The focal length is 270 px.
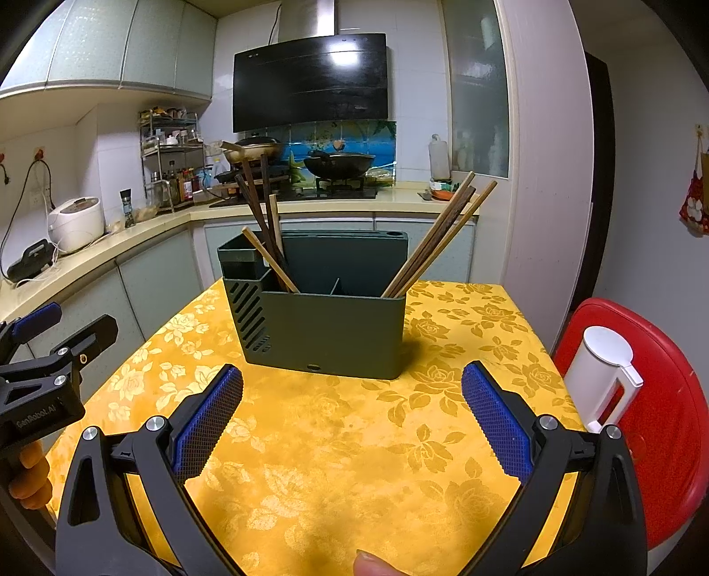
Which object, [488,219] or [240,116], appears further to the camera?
[240,116]

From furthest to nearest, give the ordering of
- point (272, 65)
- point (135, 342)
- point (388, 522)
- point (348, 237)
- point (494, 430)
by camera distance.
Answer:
point (272, 65) > point (135, 342) > point (348, 237) > point (388, 522) > point (494, 430)

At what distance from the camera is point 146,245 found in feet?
2.59

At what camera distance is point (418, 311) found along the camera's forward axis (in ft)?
1.51

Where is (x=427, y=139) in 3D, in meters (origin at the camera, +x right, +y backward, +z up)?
(0.410, -1.279, 0.824)

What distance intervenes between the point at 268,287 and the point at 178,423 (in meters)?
0.24

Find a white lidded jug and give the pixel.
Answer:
[598,377]

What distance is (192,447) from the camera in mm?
64

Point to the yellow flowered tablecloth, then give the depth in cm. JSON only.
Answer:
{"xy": [337, 443], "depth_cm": 24.0}

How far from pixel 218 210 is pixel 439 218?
3.315 feet

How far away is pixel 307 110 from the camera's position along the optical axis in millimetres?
1162

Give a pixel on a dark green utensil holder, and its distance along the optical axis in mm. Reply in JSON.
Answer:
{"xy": [328, 328], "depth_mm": 297}

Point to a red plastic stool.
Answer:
(656, 399)

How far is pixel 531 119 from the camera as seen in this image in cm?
51.0

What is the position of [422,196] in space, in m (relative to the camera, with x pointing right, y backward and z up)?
(0.286, -1.029, 0.379)

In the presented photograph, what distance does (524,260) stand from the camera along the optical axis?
690 millimetres

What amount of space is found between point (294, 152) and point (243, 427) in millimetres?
1478

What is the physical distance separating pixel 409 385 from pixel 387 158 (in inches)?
52.86

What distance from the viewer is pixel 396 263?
29.8 centimetres

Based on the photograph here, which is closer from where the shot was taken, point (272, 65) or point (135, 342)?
point (135, 342)

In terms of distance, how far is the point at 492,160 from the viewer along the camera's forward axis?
2.470ft
